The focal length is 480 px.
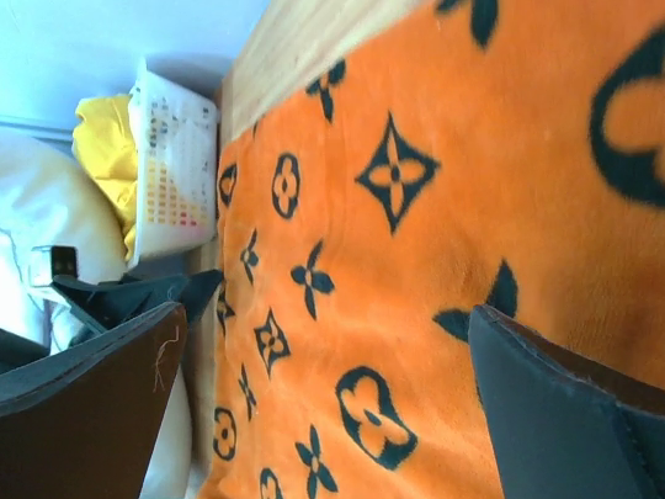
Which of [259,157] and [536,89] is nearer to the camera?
[536,89]

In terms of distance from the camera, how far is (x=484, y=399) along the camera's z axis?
135 mm

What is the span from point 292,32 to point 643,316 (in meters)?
0.394

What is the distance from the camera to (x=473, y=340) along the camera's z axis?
5.79 inches

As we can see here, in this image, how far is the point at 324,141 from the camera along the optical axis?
0.319 meters

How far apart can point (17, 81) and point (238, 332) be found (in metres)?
0.523

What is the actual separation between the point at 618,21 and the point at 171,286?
0.393m

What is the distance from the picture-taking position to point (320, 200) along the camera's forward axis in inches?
12.58

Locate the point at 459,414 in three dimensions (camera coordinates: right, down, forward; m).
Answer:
(0.050, 0.064, 0.184)

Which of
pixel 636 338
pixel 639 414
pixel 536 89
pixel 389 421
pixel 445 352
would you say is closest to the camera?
pixel 639 414

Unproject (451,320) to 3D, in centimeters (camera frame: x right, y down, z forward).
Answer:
(4.8, 2.9, 19.2)

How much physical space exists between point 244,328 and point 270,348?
7.4 cm

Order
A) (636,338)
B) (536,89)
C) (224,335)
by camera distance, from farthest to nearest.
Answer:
(224,335) → (536,89) → (636,338)

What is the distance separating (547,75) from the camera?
0.150 meters

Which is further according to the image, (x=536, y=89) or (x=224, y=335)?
(x=224, y=335)

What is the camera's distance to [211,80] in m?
0.683

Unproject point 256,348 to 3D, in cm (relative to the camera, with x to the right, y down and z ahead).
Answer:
(-6.6, 8.6, 41.7)

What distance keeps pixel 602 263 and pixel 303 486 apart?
0.886 ft

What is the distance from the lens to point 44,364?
0.097 metres

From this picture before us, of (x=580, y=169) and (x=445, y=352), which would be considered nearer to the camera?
(x=580, y=169)

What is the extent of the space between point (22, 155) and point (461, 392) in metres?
0.606

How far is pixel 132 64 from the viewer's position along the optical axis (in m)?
0.635

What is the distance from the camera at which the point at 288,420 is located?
355 mm
